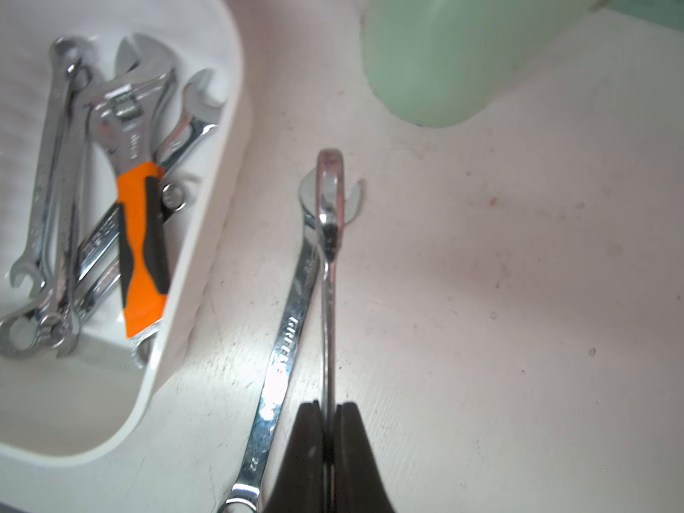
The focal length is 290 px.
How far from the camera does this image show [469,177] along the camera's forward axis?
0.211m

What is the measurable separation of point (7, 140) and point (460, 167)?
1.056 ft

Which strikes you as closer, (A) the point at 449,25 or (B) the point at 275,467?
(A) the point at 449,25

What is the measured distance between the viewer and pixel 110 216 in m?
0.199

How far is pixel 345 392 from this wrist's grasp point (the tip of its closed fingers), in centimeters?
12.4

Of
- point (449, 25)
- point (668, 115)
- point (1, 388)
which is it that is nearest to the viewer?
point (449, 25)

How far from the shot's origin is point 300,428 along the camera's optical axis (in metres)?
0.080

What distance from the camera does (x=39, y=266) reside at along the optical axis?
199 mm

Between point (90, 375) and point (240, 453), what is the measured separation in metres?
0.114

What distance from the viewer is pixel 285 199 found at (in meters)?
0.206

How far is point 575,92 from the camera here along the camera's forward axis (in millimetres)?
214

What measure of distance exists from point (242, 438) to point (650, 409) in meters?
0.309

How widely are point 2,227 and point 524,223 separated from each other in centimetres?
37.5

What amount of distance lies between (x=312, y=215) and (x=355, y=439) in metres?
0.154

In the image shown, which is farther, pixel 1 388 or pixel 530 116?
pixel 530 116

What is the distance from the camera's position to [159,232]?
18.6cm

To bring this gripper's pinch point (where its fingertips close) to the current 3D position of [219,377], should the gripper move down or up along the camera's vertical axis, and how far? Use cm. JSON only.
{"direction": "down", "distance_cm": 3.2}

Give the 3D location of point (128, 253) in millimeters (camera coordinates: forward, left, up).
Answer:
(179, 136, 2)

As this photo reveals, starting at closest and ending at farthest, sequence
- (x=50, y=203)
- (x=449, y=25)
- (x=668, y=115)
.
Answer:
(x=449, y=25)
(x=50, y=203)
(x=668, y=115)

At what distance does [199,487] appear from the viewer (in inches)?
8.25

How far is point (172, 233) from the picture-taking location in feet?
0.667

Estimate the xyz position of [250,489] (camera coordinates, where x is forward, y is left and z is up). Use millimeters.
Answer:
(207, 66, -158)

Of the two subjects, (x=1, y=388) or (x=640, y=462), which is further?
(x=640, y=462)

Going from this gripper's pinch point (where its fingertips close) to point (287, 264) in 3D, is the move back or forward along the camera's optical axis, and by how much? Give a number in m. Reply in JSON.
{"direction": "forward", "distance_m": 0.112}

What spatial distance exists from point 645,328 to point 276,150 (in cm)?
30.1

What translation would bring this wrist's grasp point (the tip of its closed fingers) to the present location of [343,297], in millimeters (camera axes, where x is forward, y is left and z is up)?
(114, -2, 23)

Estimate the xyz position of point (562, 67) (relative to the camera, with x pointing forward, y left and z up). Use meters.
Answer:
(0.213, -0.160, 0.128)
